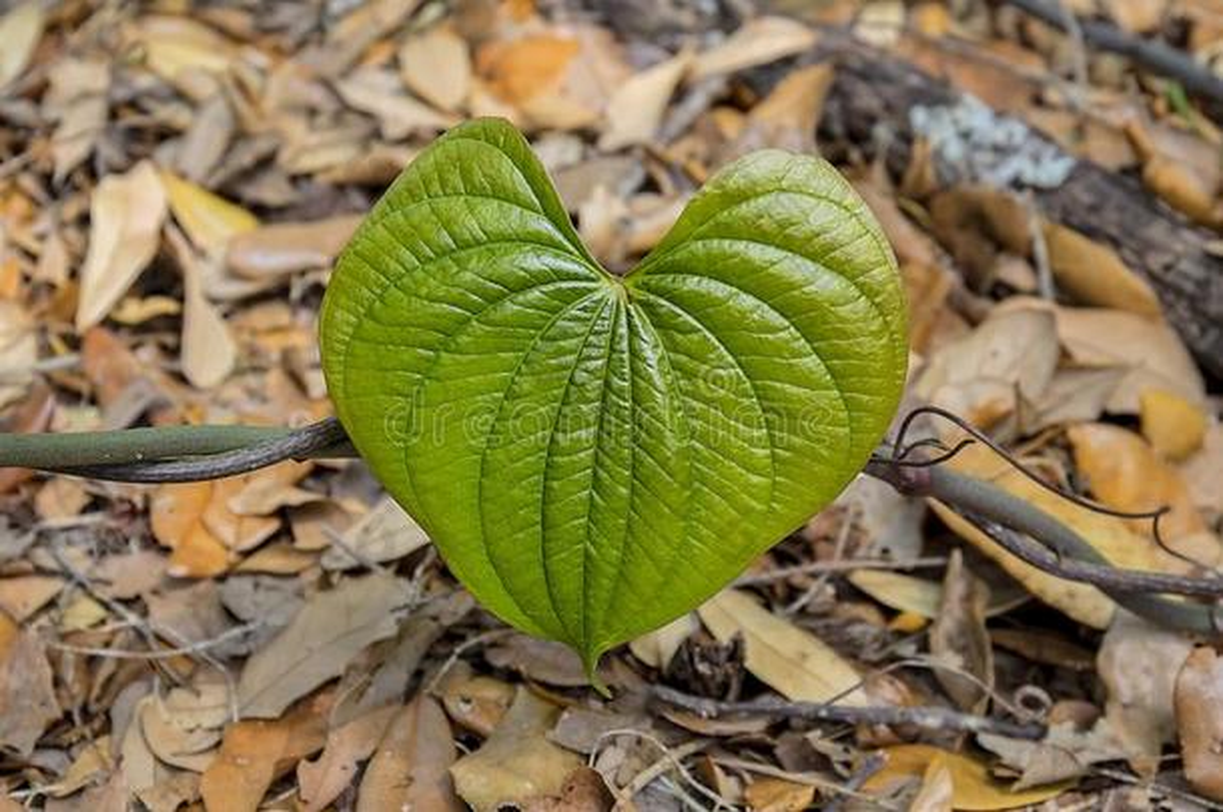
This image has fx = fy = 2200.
the thin stick at (853,714) actual length: 0.099 metres
length of the dried leaf at (319,642): 0.052 metres
deeper of the thin stick at (853,714) and the leaf at (610,377): the thin stick
the thin stick at (853,714) physical width: 0.004 metres
measured depth of the tan leaf at (782,652): 0.570 metres
the dried leaf at (319,642) distance from viewpoint: 0.563 metres
the tan leaf at (782,652) measured width: 0.016 metres
